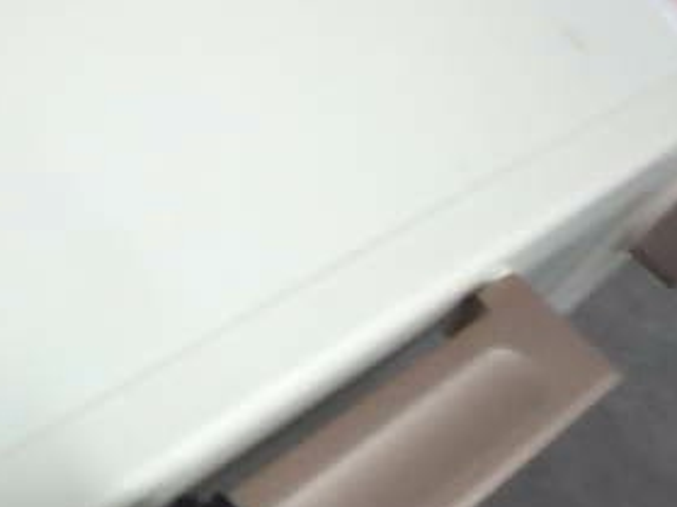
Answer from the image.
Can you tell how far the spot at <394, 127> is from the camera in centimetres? 18
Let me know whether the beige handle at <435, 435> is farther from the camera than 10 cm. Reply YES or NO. YES.
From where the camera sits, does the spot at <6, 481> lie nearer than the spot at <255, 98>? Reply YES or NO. YES.
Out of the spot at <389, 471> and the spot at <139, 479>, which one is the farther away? spot at <389, 471>
